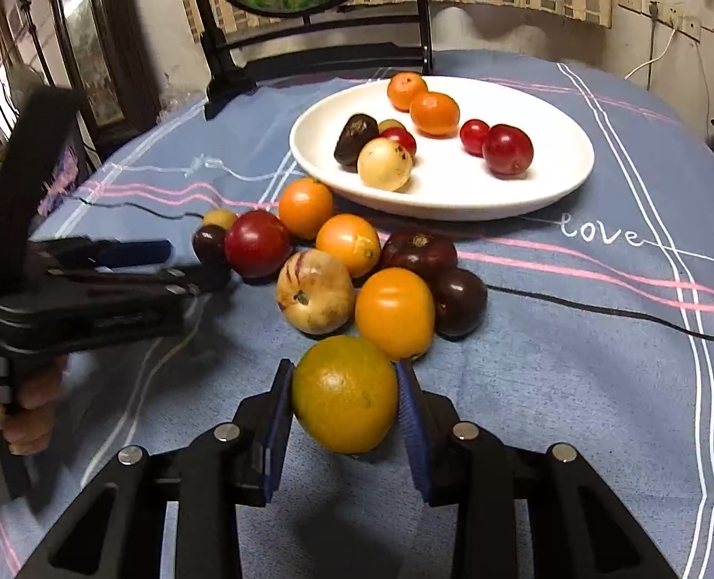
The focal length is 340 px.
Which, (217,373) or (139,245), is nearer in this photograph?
(217,373)

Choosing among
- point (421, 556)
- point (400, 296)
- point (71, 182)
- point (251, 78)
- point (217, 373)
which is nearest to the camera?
point (421, 556)

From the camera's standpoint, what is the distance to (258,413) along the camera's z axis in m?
0.086

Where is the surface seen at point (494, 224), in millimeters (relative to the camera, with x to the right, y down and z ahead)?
(85, -40, 193)

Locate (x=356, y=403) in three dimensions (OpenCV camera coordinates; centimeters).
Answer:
(0.0, 3.5, 9.9)

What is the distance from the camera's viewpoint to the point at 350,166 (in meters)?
0.258

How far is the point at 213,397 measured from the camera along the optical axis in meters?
0.152

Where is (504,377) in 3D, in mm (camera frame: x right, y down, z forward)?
(67, 40, 138)

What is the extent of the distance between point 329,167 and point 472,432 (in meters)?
0.230

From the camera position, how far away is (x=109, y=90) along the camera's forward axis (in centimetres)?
104.9

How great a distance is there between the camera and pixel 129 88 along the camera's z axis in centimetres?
102.4

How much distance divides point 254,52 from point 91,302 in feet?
4.412

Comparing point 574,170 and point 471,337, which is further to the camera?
point 574,170

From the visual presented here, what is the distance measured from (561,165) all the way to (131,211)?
0.407 meters

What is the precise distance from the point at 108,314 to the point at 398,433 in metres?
0.125

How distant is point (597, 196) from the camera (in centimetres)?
20.1

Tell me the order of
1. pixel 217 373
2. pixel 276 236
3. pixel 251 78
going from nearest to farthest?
pixel 217 373, pixel 276 236, pixel 251 78

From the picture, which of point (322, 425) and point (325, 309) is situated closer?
point (322, 425)

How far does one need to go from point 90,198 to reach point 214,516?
47.0cm

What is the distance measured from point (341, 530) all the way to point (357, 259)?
0.412ft

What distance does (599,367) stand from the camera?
128 millimetres

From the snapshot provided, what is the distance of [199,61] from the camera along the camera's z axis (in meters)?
1.085

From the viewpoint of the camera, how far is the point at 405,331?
13.6cm
